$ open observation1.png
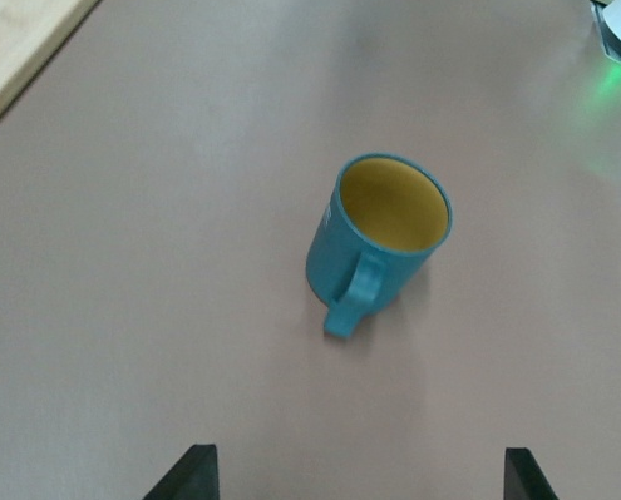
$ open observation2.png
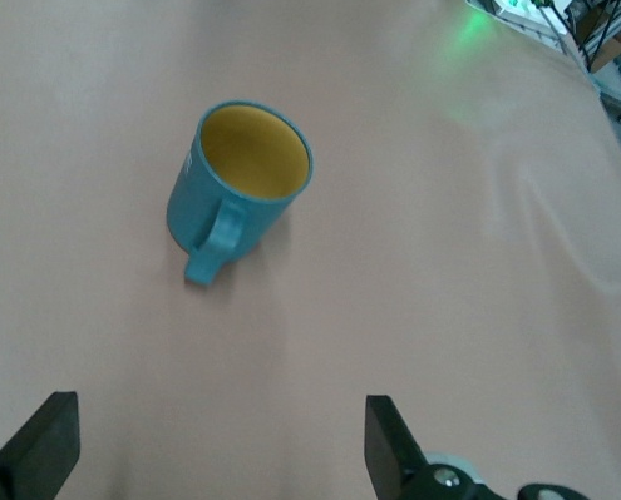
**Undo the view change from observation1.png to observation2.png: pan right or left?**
Left.

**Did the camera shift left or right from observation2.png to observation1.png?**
Left.

